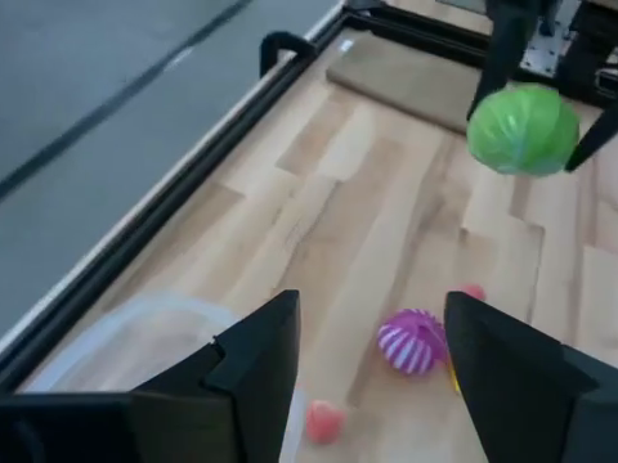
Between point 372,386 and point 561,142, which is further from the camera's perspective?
point 372,386

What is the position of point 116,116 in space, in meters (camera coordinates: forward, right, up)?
(1.845, -0.826, 0.496)

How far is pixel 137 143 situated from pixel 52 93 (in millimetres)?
524

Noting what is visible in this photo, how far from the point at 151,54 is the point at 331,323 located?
2.182 m

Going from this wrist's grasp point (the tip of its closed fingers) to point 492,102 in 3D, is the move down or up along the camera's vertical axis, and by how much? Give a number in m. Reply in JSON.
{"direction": "up", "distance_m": 0.079}

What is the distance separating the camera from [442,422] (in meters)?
0.323

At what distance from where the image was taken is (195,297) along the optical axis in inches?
14.97

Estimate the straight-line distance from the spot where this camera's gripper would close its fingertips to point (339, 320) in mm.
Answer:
271

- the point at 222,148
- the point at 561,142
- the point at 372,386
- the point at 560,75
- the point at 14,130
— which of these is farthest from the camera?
the point at 14,130

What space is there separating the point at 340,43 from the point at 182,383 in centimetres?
67.6

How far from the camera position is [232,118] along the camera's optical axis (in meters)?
0.509

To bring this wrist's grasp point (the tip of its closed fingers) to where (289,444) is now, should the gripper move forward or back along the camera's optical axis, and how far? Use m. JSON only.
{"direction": "forward", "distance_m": 0.201}

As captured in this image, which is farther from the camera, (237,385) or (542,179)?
(542,179)

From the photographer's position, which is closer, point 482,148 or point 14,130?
point 482,148

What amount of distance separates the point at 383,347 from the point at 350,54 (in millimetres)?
461

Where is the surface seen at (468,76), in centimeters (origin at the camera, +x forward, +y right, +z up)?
(60.6, 23.7, 23.1)

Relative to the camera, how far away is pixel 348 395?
1.093 feet

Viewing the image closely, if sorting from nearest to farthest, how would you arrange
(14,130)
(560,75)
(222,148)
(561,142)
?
(561,142) < (222,148) < (560,75) < (14,130)

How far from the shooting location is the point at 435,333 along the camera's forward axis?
328 mm

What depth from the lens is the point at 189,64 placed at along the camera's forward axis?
211.2 cm

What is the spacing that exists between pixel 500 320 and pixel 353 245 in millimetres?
340

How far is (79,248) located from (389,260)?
1.321 metres

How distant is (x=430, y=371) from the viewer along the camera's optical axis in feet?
1.140

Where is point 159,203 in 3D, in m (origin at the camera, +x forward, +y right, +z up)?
(0.427, -0.149, 0.028)

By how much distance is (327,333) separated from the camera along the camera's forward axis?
0.365 metres

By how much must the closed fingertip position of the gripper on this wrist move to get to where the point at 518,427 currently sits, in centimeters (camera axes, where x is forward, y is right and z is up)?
(-3.9, 1.9, -1.4)

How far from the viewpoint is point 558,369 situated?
62 mm
